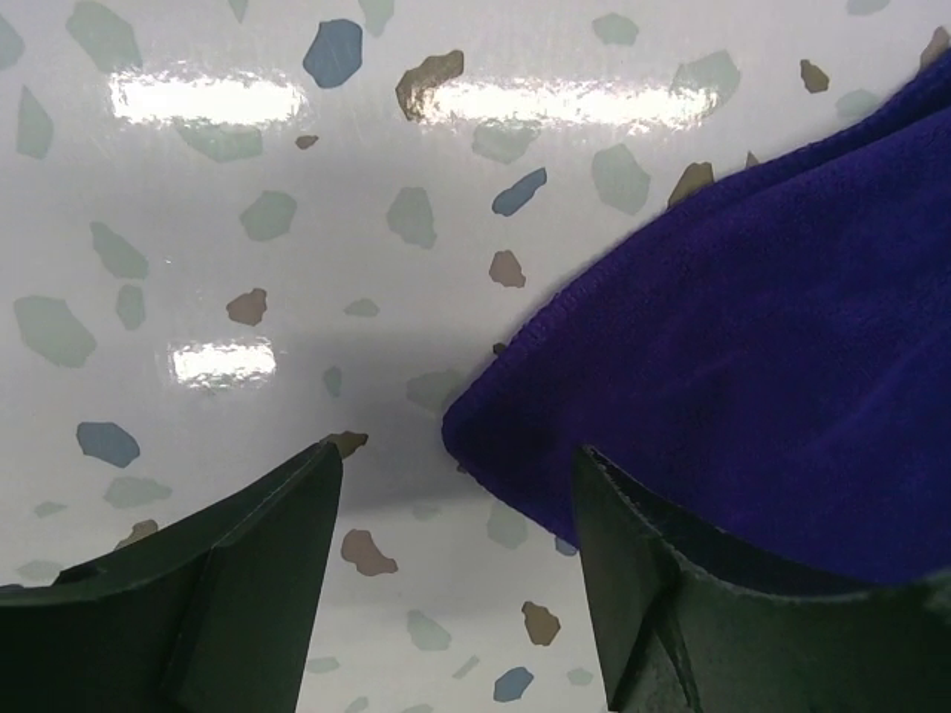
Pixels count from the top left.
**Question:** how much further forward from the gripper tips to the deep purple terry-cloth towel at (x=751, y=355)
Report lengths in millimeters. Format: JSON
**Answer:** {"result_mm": 29}

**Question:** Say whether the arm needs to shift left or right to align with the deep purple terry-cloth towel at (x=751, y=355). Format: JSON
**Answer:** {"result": "right"}

